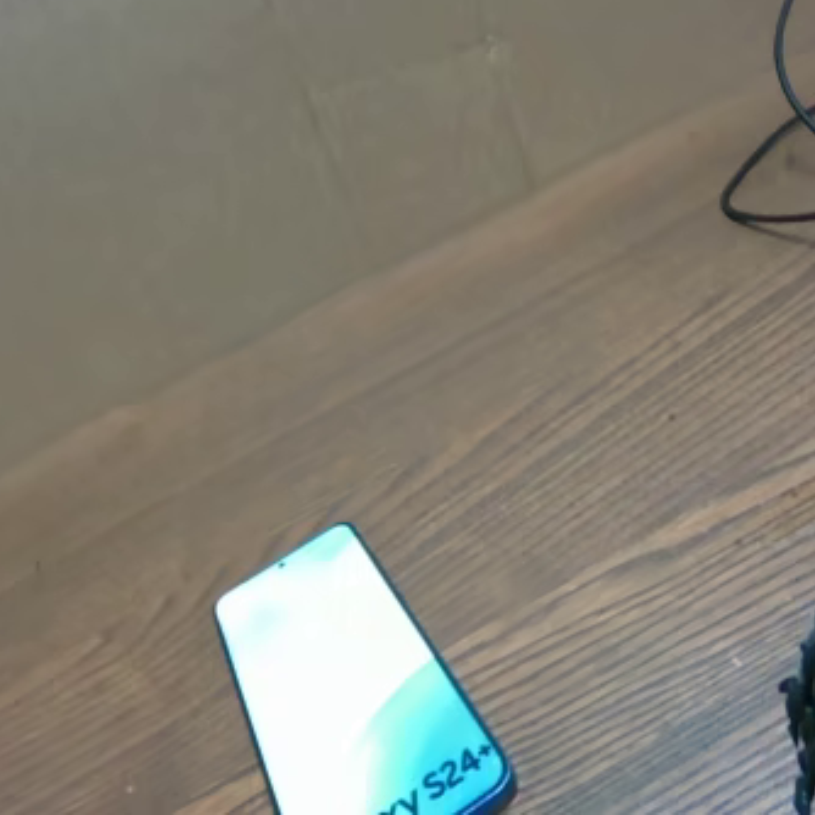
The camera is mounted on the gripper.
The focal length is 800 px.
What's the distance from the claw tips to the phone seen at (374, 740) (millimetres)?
197 mm

